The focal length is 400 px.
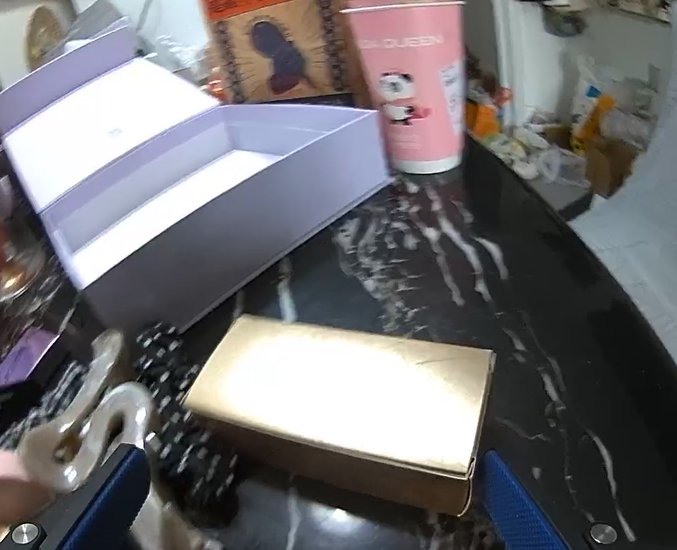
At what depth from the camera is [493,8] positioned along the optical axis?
154.9 centimetres

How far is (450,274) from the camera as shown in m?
0.206

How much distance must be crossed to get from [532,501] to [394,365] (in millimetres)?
61

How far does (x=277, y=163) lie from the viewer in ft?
0.721

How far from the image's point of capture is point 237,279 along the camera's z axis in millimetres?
225

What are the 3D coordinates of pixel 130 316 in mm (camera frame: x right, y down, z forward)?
(-105, 19, 183)

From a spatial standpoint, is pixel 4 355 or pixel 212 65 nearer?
pixel 4 355

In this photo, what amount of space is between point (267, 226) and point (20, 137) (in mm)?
395

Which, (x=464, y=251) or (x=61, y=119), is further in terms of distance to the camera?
(x=61, y=119)

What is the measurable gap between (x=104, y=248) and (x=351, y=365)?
0.291 metres

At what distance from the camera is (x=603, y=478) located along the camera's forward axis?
0.355 ft

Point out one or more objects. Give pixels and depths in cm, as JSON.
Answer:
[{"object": "unpacked gold box", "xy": [349, 399], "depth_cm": 11.6}]

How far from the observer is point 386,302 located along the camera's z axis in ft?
0.652

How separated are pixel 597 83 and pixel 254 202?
198.9 centimetres

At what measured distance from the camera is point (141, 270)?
181mm

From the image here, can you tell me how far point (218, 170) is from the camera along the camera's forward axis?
0.381m

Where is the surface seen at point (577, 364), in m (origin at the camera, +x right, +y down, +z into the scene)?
(0.105, 0.035, 0.148)
